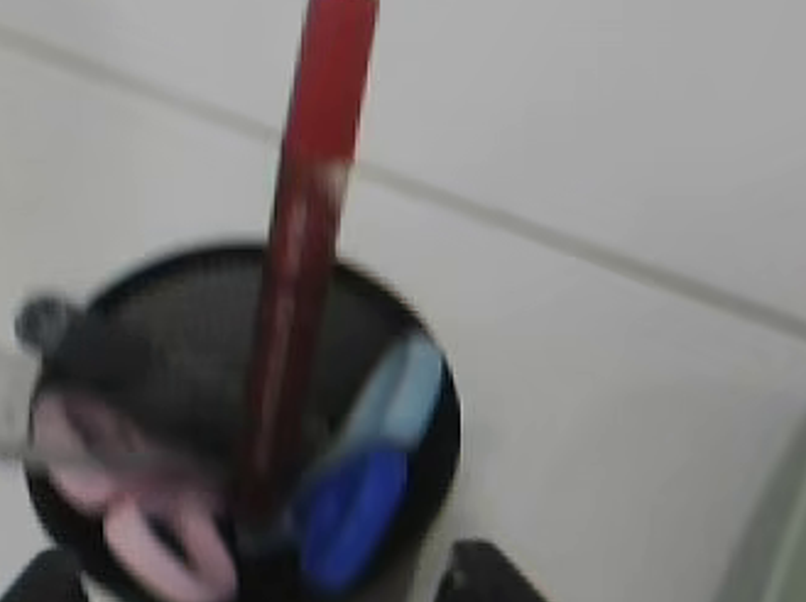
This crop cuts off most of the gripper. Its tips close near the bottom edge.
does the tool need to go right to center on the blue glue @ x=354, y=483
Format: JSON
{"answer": true}
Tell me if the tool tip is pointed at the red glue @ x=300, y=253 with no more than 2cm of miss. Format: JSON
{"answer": true}
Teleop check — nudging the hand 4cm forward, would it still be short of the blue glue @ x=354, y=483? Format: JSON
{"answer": true}
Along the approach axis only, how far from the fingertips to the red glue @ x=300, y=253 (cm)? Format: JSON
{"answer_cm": 8.1}
